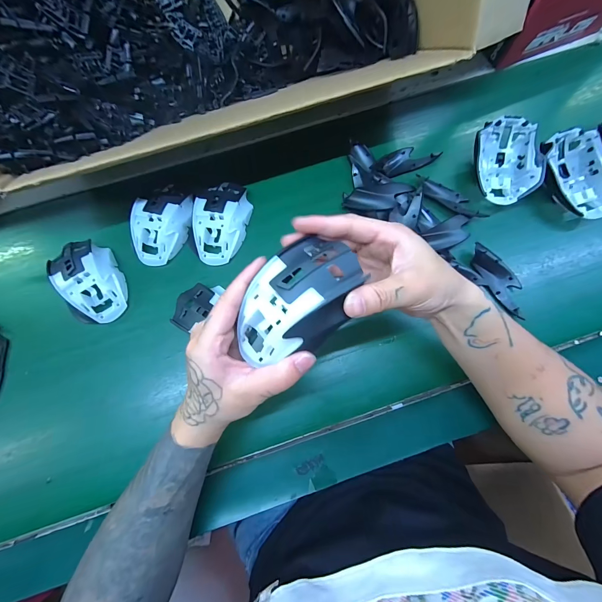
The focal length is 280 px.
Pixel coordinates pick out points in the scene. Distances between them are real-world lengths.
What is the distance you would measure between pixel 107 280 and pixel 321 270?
285 millimetres

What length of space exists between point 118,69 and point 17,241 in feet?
0.876

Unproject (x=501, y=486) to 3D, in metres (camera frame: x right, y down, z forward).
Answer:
(0.323, 0.297, 0.455)

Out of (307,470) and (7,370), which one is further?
(7,370)

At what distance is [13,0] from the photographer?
0.892 ft

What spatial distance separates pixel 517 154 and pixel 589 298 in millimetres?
204

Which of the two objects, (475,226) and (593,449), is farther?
(475,226)

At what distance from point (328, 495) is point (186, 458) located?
0.729ft

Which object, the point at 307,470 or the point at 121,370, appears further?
the point at 121,370

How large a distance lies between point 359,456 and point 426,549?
90 millimetres

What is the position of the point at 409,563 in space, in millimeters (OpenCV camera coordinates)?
(93, 226, 243)

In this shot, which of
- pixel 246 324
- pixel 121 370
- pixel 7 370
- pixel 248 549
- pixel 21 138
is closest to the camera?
pixel 246 324

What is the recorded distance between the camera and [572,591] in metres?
0.182

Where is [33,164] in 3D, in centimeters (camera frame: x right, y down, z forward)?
(-27.1, -13.9, 28.8)

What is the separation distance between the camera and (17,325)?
1.173 ft

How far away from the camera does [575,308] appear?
0.348 metres

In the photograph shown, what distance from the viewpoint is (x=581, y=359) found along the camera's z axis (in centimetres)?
33.2

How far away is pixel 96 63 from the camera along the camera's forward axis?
0.307m

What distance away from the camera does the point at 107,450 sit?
48.2 cm

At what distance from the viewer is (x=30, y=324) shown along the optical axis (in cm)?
36.7

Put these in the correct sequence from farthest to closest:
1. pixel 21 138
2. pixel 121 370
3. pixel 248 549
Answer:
pixel 121 370
pixel 248 549
pixel 21 138

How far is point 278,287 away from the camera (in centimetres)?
20.4

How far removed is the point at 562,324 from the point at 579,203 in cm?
15.7
